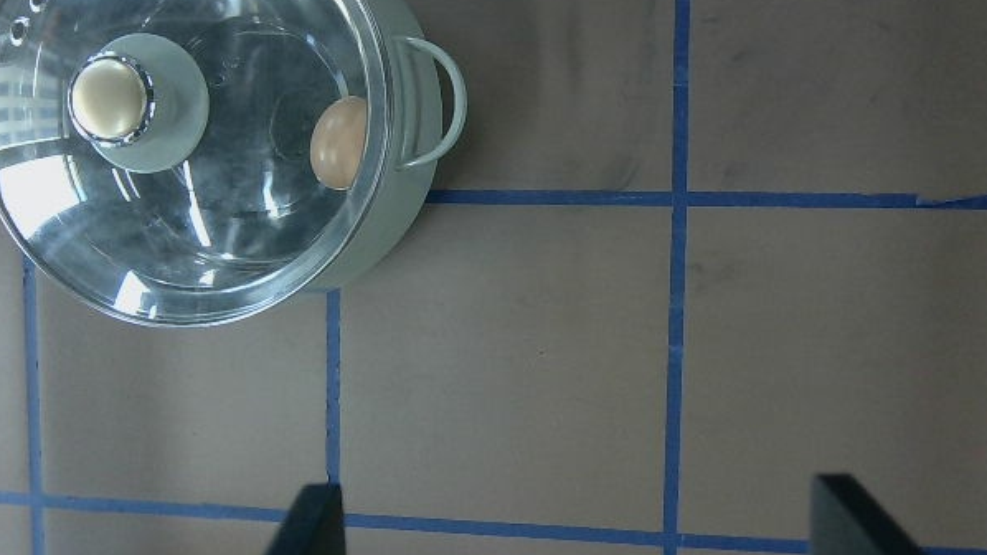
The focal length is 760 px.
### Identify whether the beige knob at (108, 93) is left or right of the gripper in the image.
left

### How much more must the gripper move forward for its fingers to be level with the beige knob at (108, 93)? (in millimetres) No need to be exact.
207 mm

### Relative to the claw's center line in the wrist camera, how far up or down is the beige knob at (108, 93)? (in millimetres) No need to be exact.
96 mm up

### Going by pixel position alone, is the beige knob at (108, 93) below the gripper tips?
no

